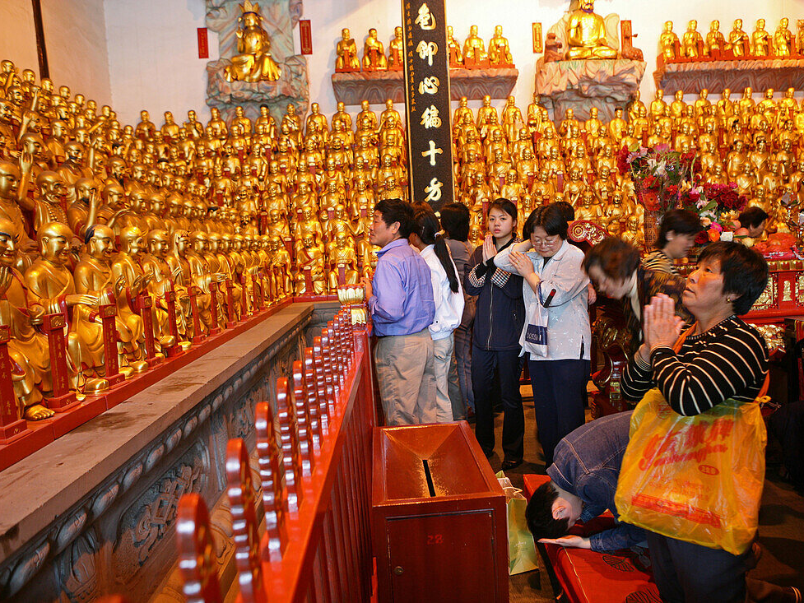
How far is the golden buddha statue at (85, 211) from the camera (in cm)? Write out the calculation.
Endpoints: (92, 179), (76, 235)
Actual span ≈ 28.8 cm
Span in the image = √((92 − 76)² + (235 − 179)²) = 58 px
Focal length ≈ 550 px
Depth = focal length × actual span ÷ span in the image = 550 × 28.8 ÷ 58 = 273.1 cm
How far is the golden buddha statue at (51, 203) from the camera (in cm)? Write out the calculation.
Endpoints: (48, 170), (50, 221)
Actual span ≈ 22.8 cm
Span in the image = √((50 − 48)² + (221 − 170)²) = 51 px
Depth = focal length × actual span ÷ span in the image = 550 × 22.8 ÷ 51 = 245.9 cm
